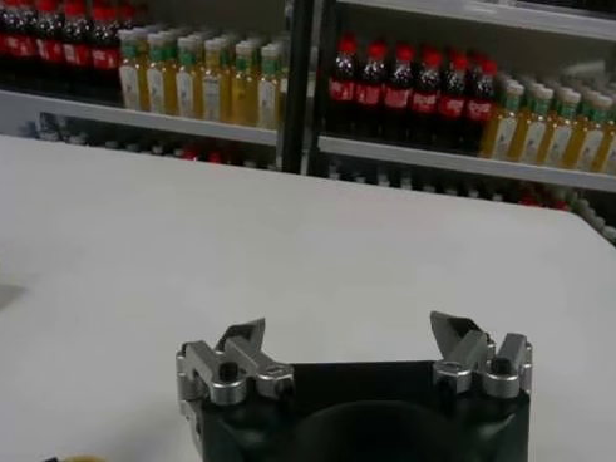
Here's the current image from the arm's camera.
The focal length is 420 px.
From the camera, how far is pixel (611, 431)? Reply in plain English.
I'd estimate 26.4 cm.

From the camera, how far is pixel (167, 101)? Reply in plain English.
I'd estimate 112.4 cm.

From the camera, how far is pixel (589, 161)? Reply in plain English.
I'd estimate 102.6 cm.

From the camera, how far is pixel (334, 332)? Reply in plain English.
I'd estimate 33.3 cm.

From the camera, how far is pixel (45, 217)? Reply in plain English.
I'd estimate 45.3 cm.

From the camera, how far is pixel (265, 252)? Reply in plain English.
I'd estimate 43.0 cm.

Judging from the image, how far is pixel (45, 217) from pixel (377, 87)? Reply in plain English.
Around 81.4 cm, point to point.

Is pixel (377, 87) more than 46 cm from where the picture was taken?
yes

